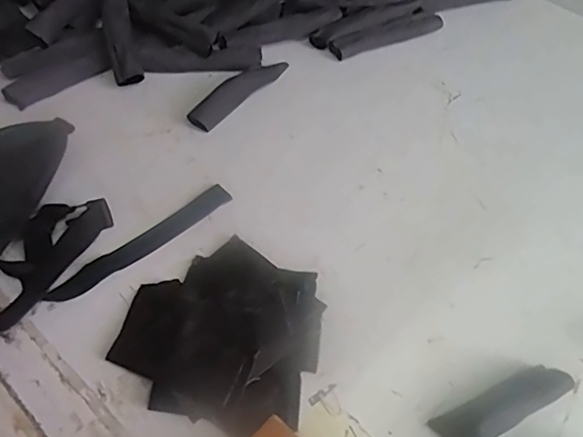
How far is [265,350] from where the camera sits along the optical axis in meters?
0.445

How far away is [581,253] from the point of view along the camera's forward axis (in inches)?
21.28

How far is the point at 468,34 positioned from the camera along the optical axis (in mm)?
729

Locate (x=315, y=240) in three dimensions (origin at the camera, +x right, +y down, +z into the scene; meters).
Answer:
(0.023, 0.021, 0.523)

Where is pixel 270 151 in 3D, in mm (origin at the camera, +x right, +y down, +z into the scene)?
(-23, -72, 586)

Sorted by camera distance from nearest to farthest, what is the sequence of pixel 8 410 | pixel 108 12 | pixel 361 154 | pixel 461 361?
pixel 8 410 < pixel 461 361 < pixel 361 154 < pixel 108 12

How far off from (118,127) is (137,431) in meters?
0.328

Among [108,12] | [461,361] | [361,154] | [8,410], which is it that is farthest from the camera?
[108,12]

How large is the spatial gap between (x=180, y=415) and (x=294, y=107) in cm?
36.4

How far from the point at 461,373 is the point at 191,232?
26.9cm

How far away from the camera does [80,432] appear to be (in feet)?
1.336

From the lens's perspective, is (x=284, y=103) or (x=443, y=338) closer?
(x=443, y=338)

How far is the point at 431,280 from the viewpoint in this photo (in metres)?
0.510

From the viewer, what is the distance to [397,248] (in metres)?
0.529

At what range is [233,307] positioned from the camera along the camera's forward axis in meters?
0.465

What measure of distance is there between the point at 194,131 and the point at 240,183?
3.65 inches

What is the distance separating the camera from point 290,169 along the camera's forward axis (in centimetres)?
57.1

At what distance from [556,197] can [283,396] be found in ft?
1.184

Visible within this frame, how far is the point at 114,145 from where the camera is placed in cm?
58.4

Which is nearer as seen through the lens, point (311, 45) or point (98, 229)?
point (98, 229)

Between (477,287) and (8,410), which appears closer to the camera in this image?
(8,410)

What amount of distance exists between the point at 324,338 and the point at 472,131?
0.318 meters

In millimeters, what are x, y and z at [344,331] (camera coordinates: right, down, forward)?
(45, 97, 471)
